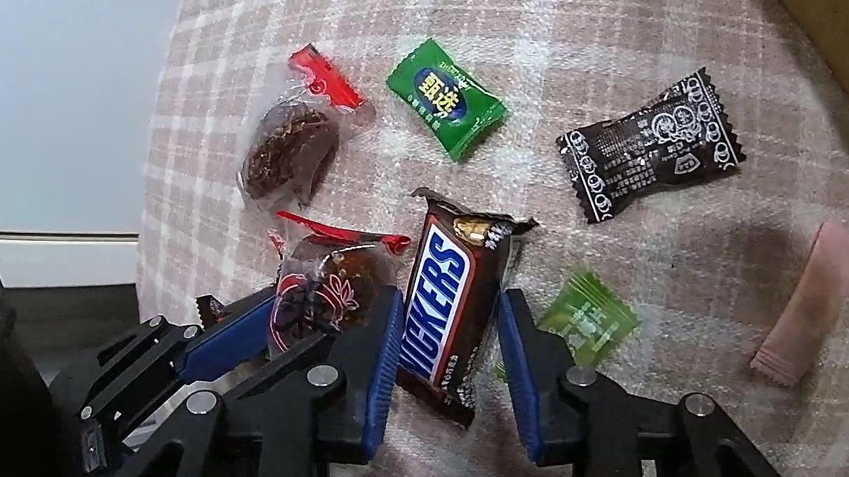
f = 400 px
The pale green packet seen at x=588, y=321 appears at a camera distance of 0.106 meters.
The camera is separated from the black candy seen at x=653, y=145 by 0.097 meters.
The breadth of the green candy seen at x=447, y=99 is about 0.022 meters.
